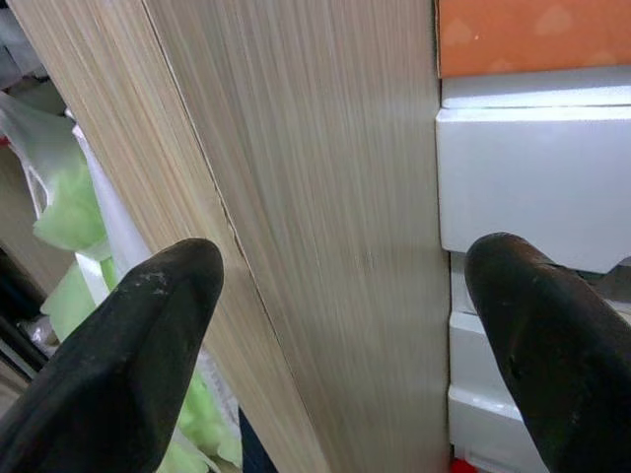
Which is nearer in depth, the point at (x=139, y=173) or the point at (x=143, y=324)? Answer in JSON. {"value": "point at (x=143, y=324)"}
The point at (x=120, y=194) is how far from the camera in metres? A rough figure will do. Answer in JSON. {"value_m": 0.12}
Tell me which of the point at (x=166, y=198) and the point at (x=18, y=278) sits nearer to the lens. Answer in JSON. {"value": "point at (x=166, y=198)"}
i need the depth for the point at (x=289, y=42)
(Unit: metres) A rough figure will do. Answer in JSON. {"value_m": 0.12}
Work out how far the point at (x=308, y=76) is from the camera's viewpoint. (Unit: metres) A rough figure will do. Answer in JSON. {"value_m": 0.13}
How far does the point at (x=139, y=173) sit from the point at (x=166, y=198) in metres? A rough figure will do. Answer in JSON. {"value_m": 0.01}
